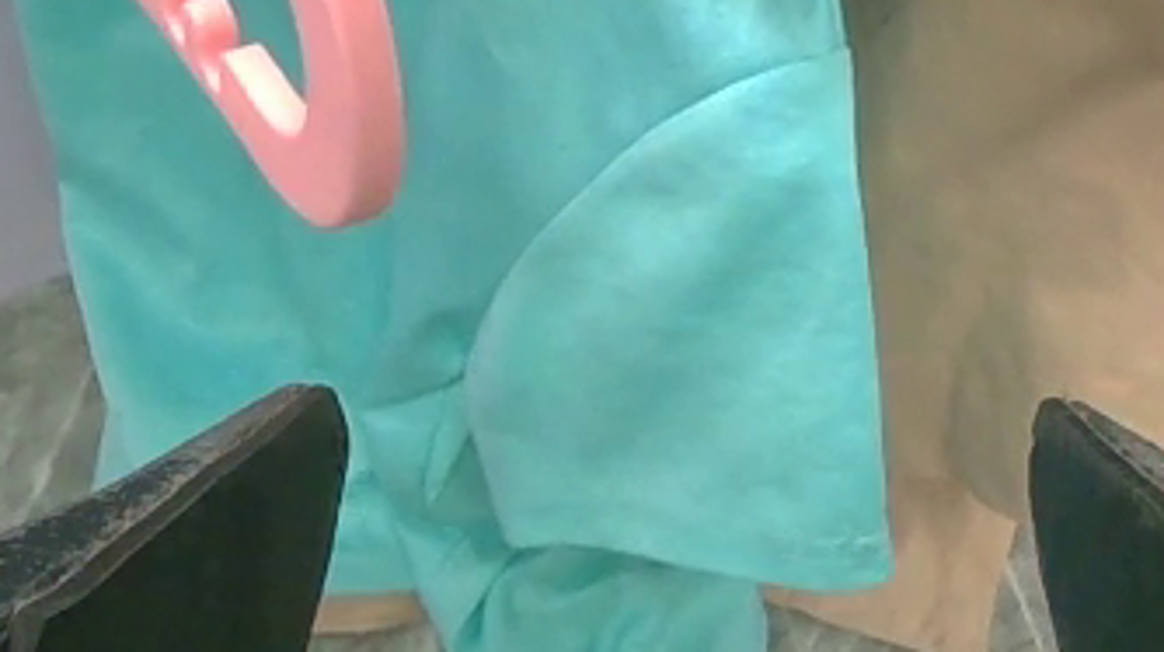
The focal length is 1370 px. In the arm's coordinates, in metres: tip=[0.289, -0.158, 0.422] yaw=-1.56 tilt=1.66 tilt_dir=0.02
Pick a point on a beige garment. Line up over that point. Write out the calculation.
Beige garment: pixel (1029, 99)
Going straight down, the gripper lands: below the picture
Error right in the picture ≈ 0.089 m
Error up in the picture ≈ 0.189 m
Picture right, in the arm's axes = (cos(yaw), sin(yaw)) = (cos(-1.56), sin(-1.56)) = (0.011, -1.000)
Picture up, in the arm's axes = (-sin(yaw), cos(yaw)) = (1.000, 0.011)
Move = error right * picture right + error up * picture up = 0.089 * (0.011, -1.000) + 0.189 * (1.000, 0.011) = (0.190, -0.087) m
Target = tip + move = (0.289, -0.158) + (0.190, -0.087) = (0.479, -0.245) m
Length of the move = sqrt(0.190^2 + (-0.087)^2) = 0.209 m
Lined up already (within 0.02 m)? 0.209 >= 0.02, so no
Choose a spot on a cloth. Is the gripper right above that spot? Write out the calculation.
Cloth: pixel (597, 350)
Going straight down, the gripper lands: below the picture
Error right in the picture ≈ -0.020 m
Error up in the picture ≈ 0.157 m
Picture right, in the arm's axes = (cos(yaw), sin(yaw)) = (cos(-1.56), sin(-1.56)) = (0.011, -1.000)
Picture up, in the arm's axes = (-sin(yaw), cos(yaw)) = (1.000, 0.011)
Move = error right * picture right + error up * picture up = -0.020 * (0.011, -1.000) + 0.157 * (1.000, 0.011) = (0.157, 0.022) m
Target = tip + move = (0.289, -0.158) + (0.157, 0.022) = (0.446, -0.136) m
Length of the move = sqrt(0.157^2 + 0.022^2) = 0.159 m
Lined up (within 0.02 m)? 0.159 >= 0.02, so no
